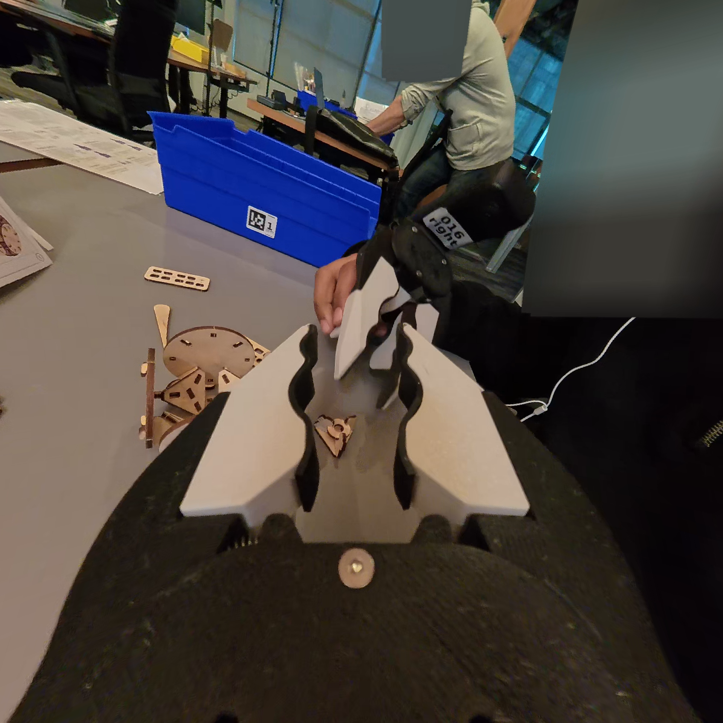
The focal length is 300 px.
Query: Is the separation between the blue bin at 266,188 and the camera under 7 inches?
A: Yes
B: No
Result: B
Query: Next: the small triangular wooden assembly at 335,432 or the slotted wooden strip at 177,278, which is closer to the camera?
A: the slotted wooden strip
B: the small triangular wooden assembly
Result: B
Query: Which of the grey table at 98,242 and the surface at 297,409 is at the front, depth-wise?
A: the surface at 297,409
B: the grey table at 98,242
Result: A
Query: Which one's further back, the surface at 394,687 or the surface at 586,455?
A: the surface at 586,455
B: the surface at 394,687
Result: A
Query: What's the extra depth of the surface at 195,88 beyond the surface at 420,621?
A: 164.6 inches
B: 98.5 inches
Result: A
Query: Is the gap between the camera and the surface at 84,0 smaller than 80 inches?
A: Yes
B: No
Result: B
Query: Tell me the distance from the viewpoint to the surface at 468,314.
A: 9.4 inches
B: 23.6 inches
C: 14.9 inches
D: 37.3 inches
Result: C
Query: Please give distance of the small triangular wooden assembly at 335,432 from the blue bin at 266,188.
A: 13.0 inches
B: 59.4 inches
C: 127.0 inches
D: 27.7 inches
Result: A
